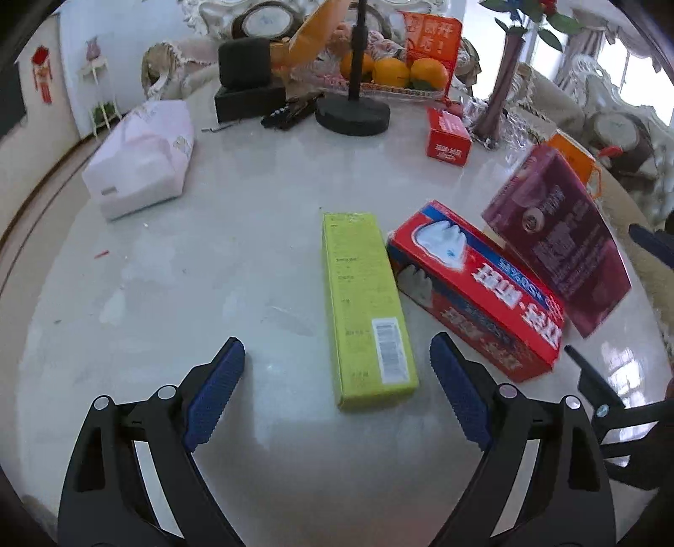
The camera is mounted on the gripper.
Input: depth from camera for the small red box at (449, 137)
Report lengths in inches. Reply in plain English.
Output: The camera is separated from the small red box at (449, 137) by 9.1 inches.
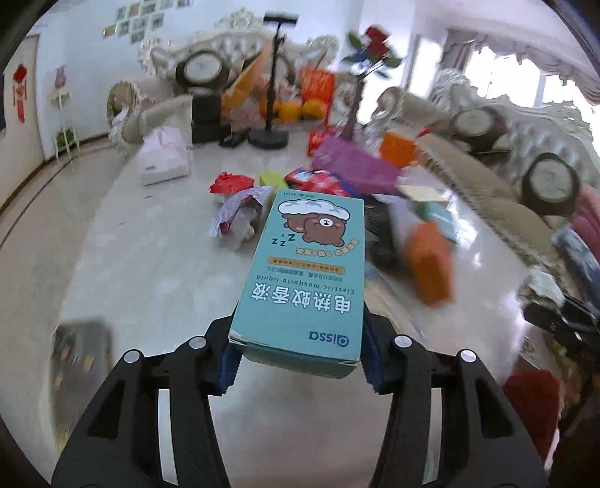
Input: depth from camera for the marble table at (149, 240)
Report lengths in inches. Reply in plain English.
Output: The camera is separated from the marble table at (149, 240) by 9.4 inches.
